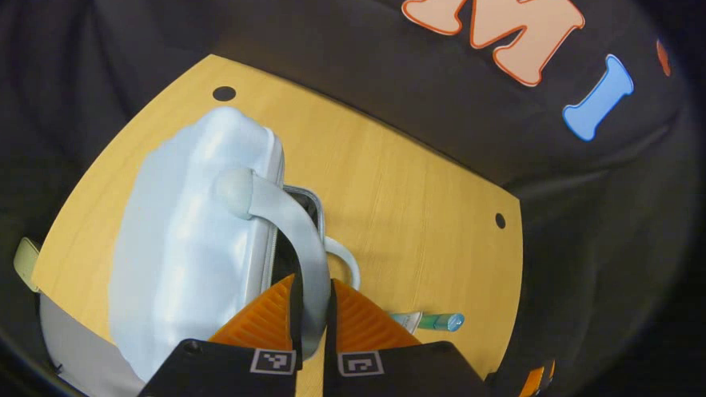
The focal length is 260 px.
[request] whats closer to the camera the suitcase at pixel (189, 239) or the skin care tube at pixel (434, 321)
a. the skin care tube
b. the suitcase
[reply] b.
[request] Of pixel (99, 196) and pixel (222, 331), which has the smaller depth?
a. pixel (222, 331)
b. pixel (99, 196)
[reply] a.
[request] Between pixel (476, 247) and pixel (239, 37), which is at greater depth?
a. pixel (476, 247)
b. pixel (239, 37)
[reply] a.
[request] Find the real distance, not the image one, between the suitcase at pixel (189, 239) and the skin care tube at pixel (434, 321).
a. 38.0 cm
b. 19.0 cm
c. 9.5 cm
d. 76.1 cm
[reply] a.
[request] in the picture how much farther away pixel (226, 72) is than pixel (259, 204)
a. 9.2 cm
b. 19.0 cm
c. 39.4 cm
d. 81.6 cm
[reply] c.
[request] From this vantage point, how far off is pixel (327, 52)?
a. 46.5 cm
b. 91.6 cm
c. 23.6 cm
d. 180.5 cm
[reply] a.
[request] Any idea how far pixel (222, 331) is from pixel (259, 204)?
a. 14.0 cm
b. 7.8 cm
c. 46.0 cm
d. 25.4 cm
[reply] b.
